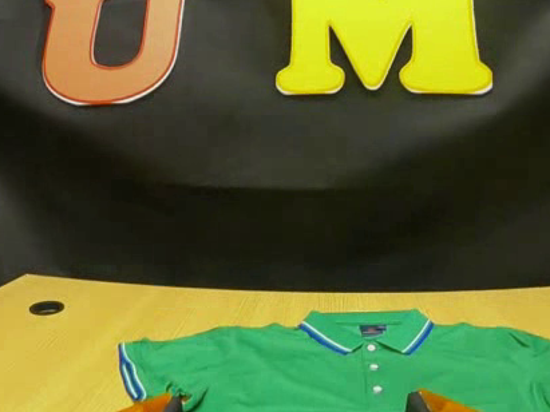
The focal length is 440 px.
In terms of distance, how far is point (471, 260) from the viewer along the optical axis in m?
0.613

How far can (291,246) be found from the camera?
64.8 centimetres

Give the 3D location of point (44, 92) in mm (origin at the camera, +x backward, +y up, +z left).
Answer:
(-658, 222, 410)

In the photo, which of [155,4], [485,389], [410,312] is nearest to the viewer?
[485,389]

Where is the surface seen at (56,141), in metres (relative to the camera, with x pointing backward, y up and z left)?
(-0.669, 0.124, 0.379)

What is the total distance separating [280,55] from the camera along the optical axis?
23.66 inches

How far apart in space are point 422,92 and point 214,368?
0.493 m

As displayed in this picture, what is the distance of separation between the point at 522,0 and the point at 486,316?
21.63 inches

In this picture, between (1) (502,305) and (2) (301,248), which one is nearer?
(1) (502,305)

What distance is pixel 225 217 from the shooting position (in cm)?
65.3

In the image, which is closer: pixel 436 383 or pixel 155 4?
pixel 436 383

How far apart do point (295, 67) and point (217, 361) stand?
0.461m

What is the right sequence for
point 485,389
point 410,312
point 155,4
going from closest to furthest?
point 485,389 < point 410,312 < point 155,4

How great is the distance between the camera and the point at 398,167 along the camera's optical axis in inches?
23.50

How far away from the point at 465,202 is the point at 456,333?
0.248 meters

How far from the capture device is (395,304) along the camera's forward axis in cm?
56.0

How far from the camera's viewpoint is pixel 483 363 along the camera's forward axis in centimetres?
37.5

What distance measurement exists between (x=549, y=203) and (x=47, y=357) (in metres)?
0.743

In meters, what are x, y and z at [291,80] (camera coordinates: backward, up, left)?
(-0.602, 0.207, -0.022)

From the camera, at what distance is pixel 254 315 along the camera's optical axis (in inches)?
21.71

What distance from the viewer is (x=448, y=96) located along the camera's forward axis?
0.569 meters

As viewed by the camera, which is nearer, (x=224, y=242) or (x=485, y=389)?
(x=485, y=389)

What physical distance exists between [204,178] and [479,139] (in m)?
0.417
